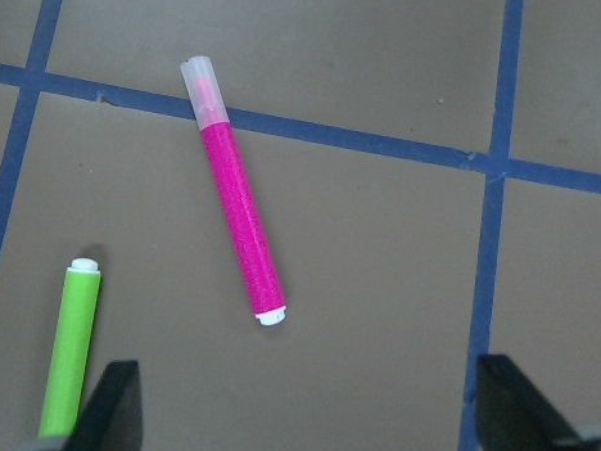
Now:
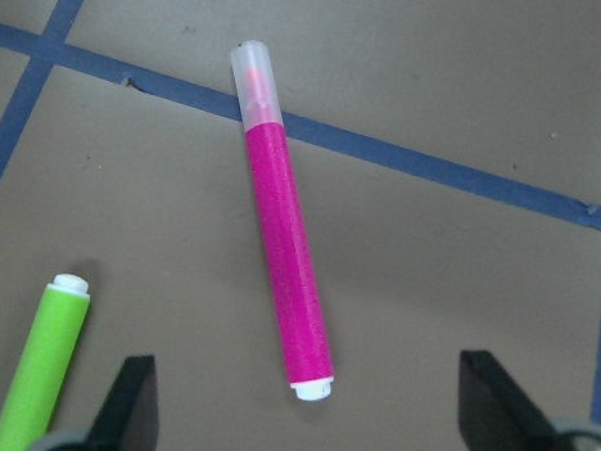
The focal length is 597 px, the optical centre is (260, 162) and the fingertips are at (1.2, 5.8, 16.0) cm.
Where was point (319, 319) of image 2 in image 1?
[271, 267]
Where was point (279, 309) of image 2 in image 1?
[241, 262]
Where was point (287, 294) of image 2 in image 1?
[246, 252]
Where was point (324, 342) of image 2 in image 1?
[276, 283]
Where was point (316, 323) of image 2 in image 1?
[269, 271]
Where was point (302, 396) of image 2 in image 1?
[264, 323]
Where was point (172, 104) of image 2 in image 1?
[140, 113]
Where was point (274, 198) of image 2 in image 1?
[228, 182]
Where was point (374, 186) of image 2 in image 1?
[304, 159]
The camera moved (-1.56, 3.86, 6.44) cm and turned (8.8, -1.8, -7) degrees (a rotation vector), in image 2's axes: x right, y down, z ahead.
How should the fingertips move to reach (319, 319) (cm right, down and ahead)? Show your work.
In image 1: (271, 267)
Lens distortion: small
Corrected for the turn = (271, 267) rotated by (-8.8, 1.8, 7) degrees = (271, 367)
Disparity in x = 271 - 319 = -48 px
Pixels from centre = 271 - 260 = 11 px
Depth = (focal length * move right - pixels from centre * move ahead) / disparity = (597 * (-1.56) - 11 * 6.44) / (-48) = (-931.32 - 70.84) / (-48) = -1002.16 / (-48) = 20.9 cm
Right of the camera = (x - centre x) * depth / focal length = (319 - 260) * 20.9 / 597 = 2.1 cm
Down from the camera = (y - centre y) * depth / focal length = (319 - 162) * 20.9 / 597 = 5.5 cm
Offset = (right, down, depth) - fingertips = (2.1, 5.5, 20.9) - (1.2, 5.8, 16.0) = (0.9, -0.3, 4.9) cm
Is that point where the fingertips would close? no
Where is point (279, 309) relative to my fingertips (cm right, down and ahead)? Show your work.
In image 1: (241, 262)
Lens distortion: small
Corrected for the turn = (241, 262) rotated by (-8.8, 1.8, 7) degrees = (241, 357)
Disparity in y = 357 - 309 = 48 px
Pixels from centre = 357 - 162 = 195 px
Depth = (focal length * move down - pixels from centre * move ahead) / disparity = (597 * 3.86 - 195 * 6.44) / 48 = (2304.42 - 1255.8) / 48 = 1048.62 / 48 = 21.8 cm
Right of the camera = (x - centre x) * depth / focal length = (279 - 260) * 21.8 / 597 = 0.7 cm
Down from the camera = (y - centre y) * depth / focal length = (309 - 162) * 21.8 / 597 = 5.4 cm
Offset = (right, down, depth) - fingertips = (0.7, 5.4, 21.8) - (1.2, 5.8, 16.0) = (-0.5, -0.4, 5.8) cm
Is that point where the fingertips would close? no
